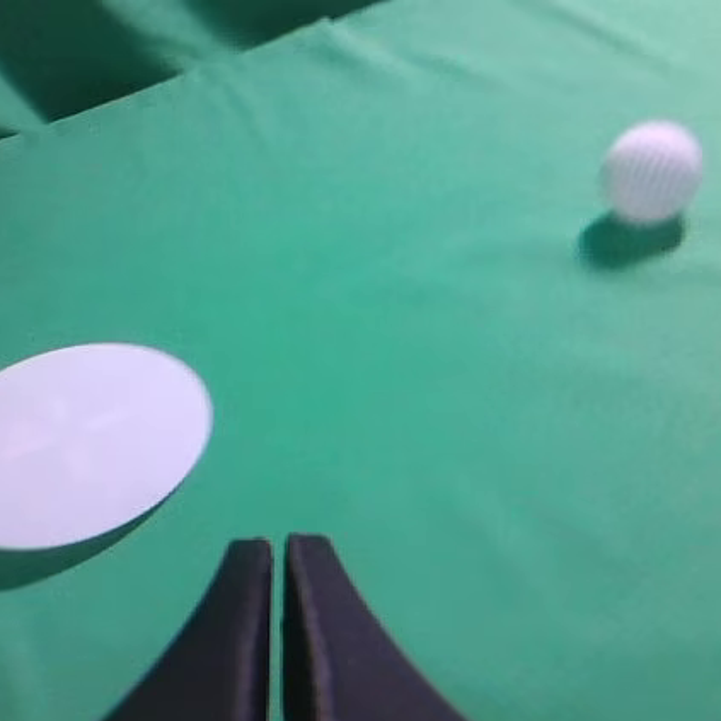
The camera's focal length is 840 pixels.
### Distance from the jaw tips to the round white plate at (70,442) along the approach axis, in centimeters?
20.6 cm

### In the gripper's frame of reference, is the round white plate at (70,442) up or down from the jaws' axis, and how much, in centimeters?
down: 7.2 cm

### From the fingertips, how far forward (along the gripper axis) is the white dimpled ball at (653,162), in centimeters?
23.1 cm

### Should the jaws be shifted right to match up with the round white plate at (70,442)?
no

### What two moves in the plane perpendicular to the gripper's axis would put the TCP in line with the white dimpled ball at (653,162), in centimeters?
right: 14.4 cm / up: 3.5 cm

